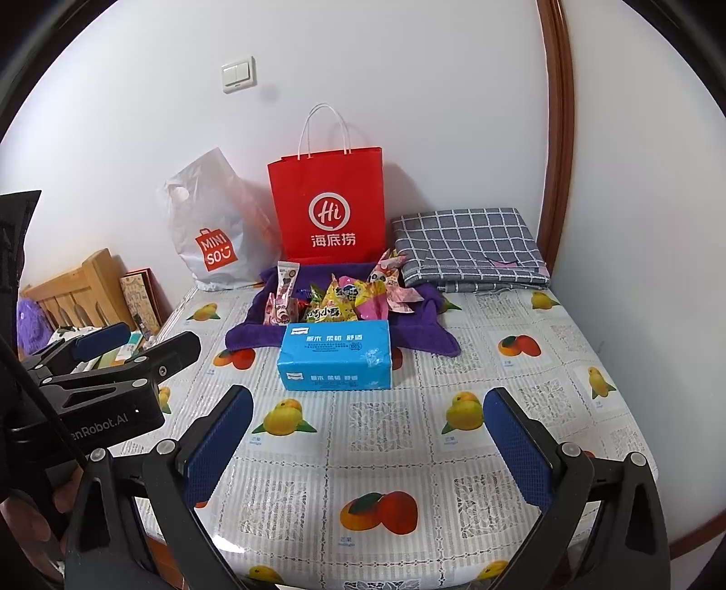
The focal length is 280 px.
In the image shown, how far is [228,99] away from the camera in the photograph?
1.564 ft

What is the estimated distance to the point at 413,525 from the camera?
23.0 cm

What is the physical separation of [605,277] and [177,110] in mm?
1157

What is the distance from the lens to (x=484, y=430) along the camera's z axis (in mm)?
315

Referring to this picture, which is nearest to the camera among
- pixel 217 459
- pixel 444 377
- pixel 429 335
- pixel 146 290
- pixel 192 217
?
pixel 217 459

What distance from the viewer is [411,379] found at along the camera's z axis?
397 millimetres

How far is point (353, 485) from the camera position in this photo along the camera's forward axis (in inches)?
10.78

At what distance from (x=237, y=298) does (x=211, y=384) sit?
244 mm

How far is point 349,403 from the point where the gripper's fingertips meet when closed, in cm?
26.0

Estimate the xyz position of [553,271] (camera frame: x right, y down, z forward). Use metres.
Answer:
(0.552, -0.112, 0.698)

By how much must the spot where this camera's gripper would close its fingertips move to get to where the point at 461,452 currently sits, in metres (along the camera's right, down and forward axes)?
(0.111, 0.138, 0.166)

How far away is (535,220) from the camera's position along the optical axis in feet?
2.217

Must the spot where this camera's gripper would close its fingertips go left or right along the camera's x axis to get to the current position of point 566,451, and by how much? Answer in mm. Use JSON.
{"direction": "right", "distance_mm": 61}

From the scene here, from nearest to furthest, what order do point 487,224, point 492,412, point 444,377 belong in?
1. point 492,412
2. point 444,377
3. point 487,224

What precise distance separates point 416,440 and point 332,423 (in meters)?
0.111

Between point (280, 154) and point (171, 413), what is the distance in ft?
1.966

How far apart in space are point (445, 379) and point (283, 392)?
240mm

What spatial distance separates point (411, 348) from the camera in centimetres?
44.3

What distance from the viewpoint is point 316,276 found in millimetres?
611

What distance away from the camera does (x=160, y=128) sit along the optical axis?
1.596ft

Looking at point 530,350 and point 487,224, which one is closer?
point 530,350

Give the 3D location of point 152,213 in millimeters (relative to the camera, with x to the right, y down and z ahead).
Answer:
(-670, -294, 635)

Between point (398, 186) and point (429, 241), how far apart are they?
164 mm

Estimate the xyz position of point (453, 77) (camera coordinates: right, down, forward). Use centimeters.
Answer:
(19.8, -54.2, 46.4)

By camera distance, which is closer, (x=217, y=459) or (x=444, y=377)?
(x=217, y=459)

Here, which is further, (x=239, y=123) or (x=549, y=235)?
(x=549, y=235)

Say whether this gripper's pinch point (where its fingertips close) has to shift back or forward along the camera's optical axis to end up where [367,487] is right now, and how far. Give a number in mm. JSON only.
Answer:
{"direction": "forward", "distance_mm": 142}
